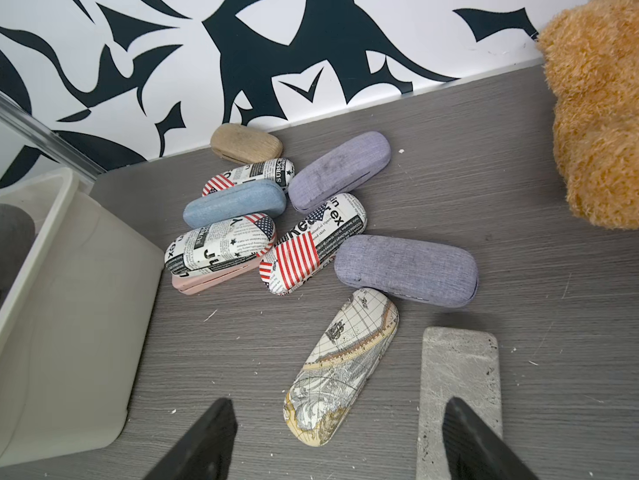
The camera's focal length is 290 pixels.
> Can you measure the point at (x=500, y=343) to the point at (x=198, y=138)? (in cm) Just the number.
64.9
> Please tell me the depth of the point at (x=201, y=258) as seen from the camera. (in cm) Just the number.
38.8
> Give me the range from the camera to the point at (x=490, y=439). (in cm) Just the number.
7.0
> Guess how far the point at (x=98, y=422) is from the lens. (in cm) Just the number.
37.6
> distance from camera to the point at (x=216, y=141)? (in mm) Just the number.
556
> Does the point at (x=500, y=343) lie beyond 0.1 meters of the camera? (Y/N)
Y
